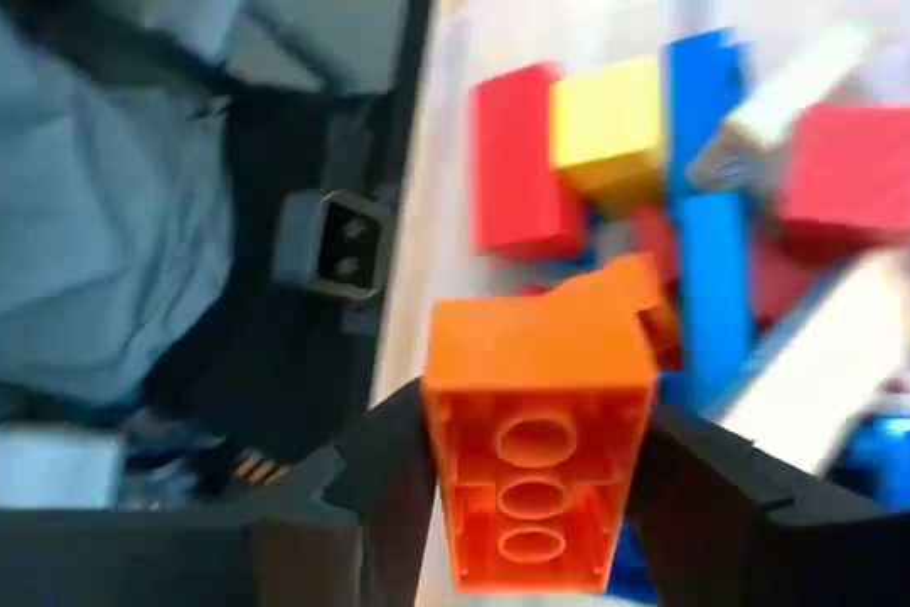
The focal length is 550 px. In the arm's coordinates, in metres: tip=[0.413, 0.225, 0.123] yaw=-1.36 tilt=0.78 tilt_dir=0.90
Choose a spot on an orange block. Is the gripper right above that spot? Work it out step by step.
Orange block: pixel (540, 420)
Spot straight below the gripper: (670, 414)
Offset right in the picture: about 0.015 m, after correcting for the viewing angle (in raw pixels, the point is left of the landing spot)
Offset up in the picture: about -0.004 m
Picture right, in the arm's axes = (cos(yaw), sin(yaw)) = (cos(-1.36), sin(-1.36)) = (0.209, -0.978)
Picture up, in the arm's axes = (-sin(yaw), cos(yaw)) = (0.978, 0.209)
Move = offset right * picture right + offset up * picture up = 0.015 * (0.209, -0.978) + (-0.004) * (0.978, 0.209) = (-0.001, -0.016) m
Goal = tip + move = (0.413, 0.225) + (-0.001, -0.016) = (0.412, 0.209) m
Distance to move = sqrt((-0.001)^2 + (-0.016)^2) = 0.016 m
Lined up (within 0.02 m)? 0.016 < 0.02, so yes
